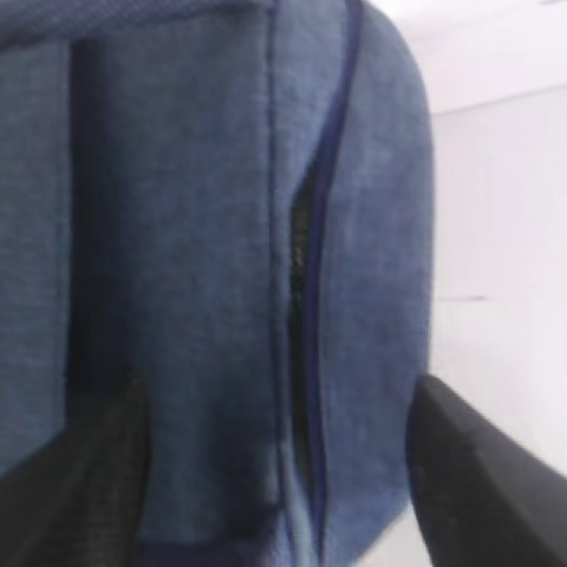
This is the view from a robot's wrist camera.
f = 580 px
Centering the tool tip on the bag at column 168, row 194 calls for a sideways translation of 0.8 inches left.
